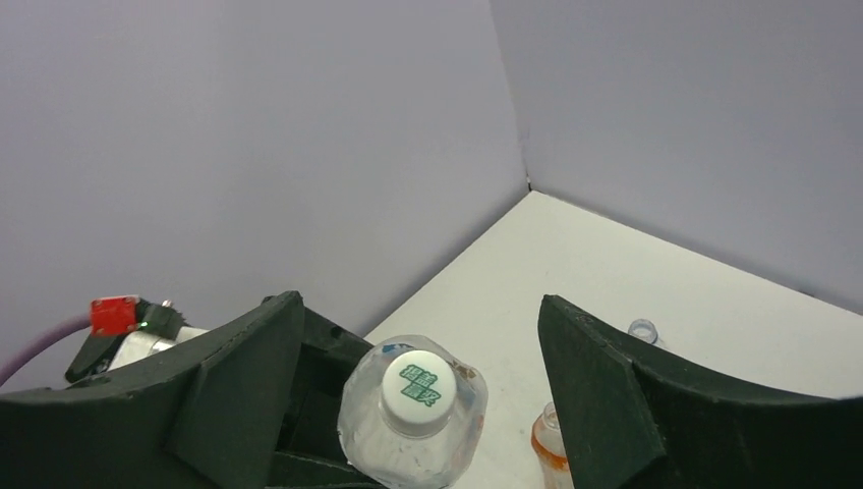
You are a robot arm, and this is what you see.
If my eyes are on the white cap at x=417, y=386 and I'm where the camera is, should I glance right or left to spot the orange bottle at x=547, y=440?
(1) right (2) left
1
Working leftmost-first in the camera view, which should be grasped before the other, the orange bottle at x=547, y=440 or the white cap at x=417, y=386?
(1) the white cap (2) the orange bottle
1
